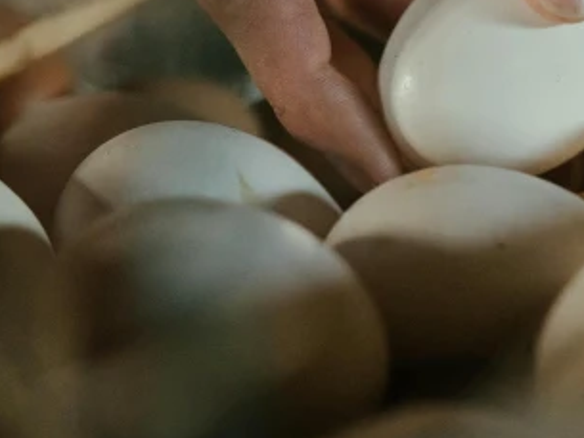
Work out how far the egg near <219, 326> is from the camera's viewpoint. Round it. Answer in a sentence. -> The depth of the egg near <219, 326> is 34cm.
